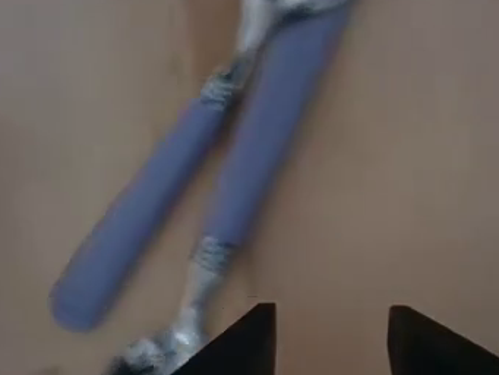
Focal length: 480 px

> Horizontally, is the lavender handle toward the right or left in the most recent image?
left
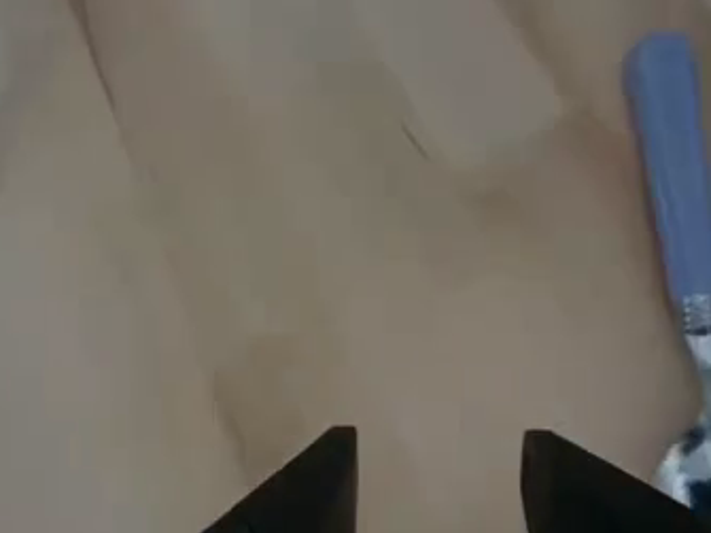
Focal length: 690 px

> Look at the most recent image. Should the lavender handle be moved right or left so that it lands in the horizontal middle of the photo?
left
